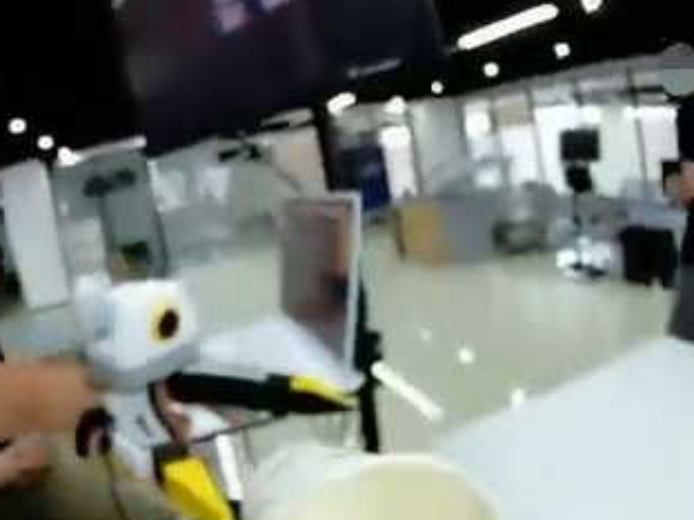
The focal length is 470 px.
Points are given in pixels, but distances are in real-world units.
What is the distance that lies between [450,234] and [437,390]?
2626 millimetres

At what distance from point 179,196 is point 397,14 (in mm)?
5521

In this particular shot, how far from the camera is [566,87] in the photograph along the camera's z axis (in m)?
4.67

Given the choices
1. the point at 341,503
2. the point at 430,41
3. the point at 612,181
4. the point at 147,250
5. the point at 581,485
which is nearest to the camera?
the point at 341,503

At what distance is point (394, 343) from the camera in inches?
138.82

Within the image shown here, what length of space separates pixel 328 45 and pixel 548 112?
507.2 centimetres

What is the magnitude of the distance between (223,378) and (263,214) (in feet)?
18.40

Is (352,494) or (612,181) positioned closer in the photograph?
(352,494)

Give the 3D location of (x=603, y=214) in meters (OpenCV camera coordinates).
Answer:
(2.645, -0.567, 4.327)

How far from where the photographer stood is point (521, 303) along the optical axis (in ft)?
13.11

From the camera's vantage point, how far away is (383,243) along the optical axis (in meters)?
6.05

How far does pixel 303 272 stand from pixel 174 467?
0.56 m

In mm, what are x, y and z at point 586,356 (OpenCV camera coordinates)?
(1675, 570, 2919)

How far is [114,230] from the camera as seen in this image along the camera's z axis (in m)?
5.17

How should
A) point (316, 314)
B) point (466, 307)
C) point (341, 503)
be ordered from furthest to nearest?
point (466, 307), point (316, 314), point (341, 503)

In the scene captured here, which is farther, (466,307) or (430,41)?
(466,307)

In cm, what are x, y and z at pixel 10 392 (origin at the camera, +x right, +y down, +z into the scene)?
(-26.2, 9.7, 29.0)

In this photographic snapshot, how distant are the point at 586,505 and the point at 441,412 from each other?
2.10 m

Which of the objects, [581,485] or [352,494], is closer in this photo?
[352,494]

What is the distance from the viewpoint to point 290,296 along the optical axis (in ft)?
2.79

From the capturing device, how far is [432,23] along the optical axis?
1.457ft

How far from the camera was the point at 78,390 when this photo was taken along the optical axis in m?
0.29

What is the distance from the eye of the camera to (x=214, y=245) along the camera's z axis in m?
5.71
